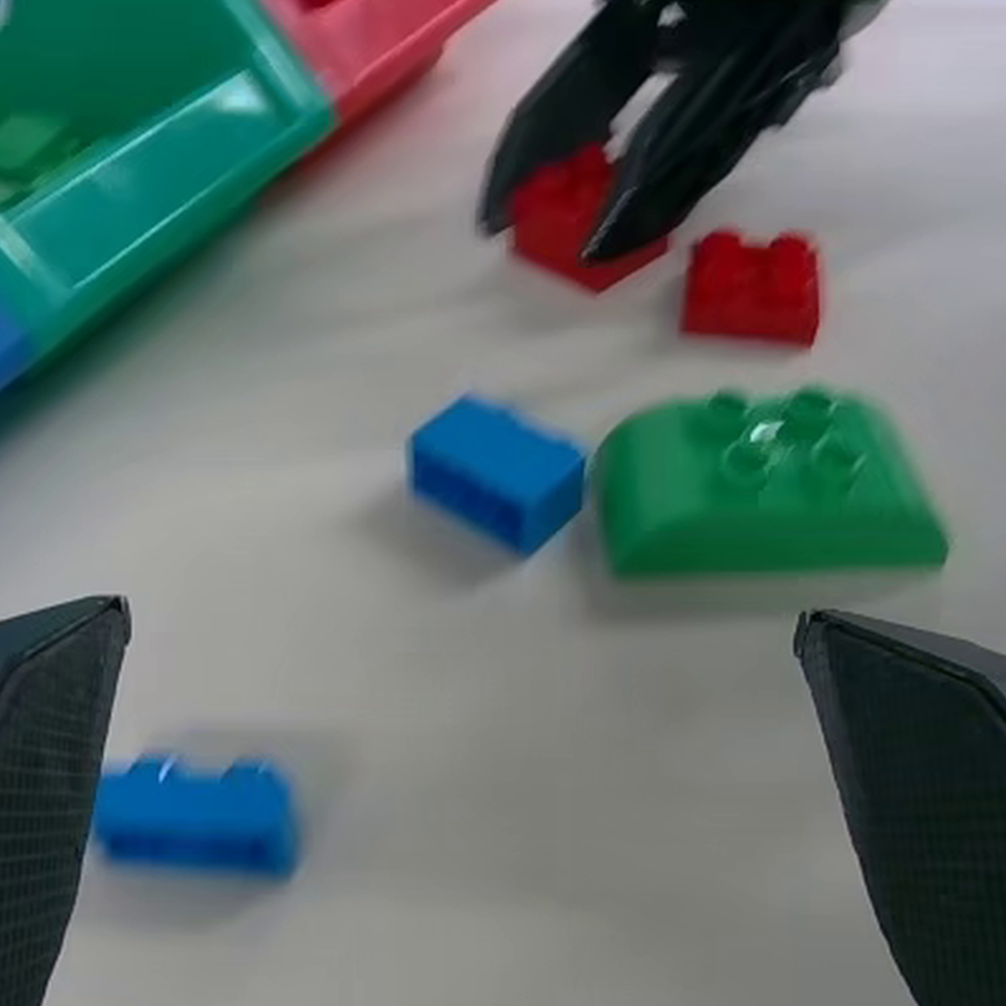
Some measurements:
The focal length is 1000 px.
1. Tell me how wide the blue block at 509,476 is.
0.024 m
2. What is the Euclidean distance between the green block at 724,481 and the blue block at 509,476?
0.040 m
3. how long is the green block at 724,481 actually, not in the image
0.058 m
